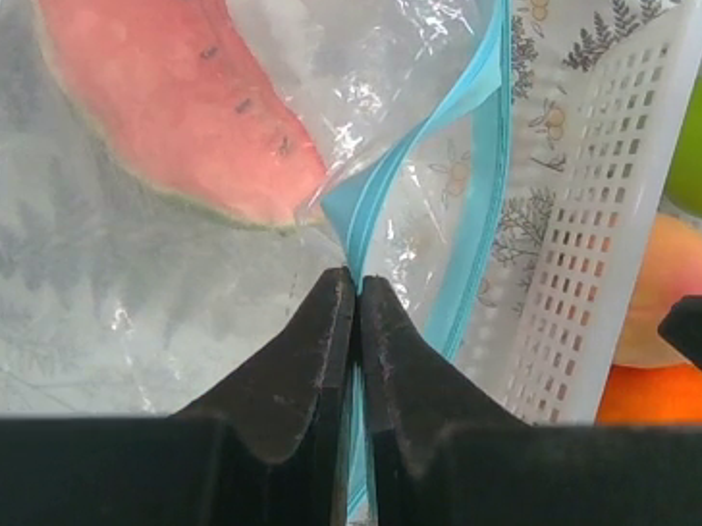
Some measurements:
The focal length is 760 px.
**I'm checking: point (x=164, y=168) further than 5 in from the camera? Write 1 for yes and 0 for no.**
1

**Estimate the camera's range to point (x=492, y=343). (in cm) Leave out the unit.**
38.5

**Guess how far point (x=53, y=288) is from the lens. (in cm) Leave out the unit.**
30.6

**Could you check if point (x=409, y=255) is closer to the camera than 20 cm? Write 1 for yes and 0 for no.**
0

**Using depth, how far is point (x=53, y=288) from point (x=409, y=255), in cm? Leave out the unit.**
15.8

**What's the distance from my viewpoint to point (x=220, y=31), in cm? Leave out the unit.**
24.0

